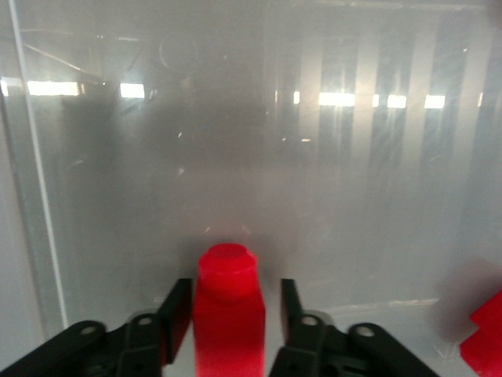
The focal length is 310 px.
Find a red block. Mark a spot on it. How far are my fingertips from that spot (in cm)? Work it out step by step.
Where the fingertips would meet: pixel (234, 307), depth ≈ 16.4 cm
Red block: pixel (228, 315), depth ≈ 12.4 cm
Ahead = object depth − fingertip depth = 12.4 − 16.4 = -4.0 cm
Right of the fingertips ≈ 0.0 cm
Down from the fingertips ≈ -1.2 cm
Total distance = √(ahead² + right² + down²) = √((-4.0)² + 0.0² + (-1.2)²) = 4.2 cm
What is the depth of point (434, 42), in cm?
14.3
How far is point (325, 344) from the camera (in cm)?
10.6
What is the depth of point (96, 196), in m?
0.14
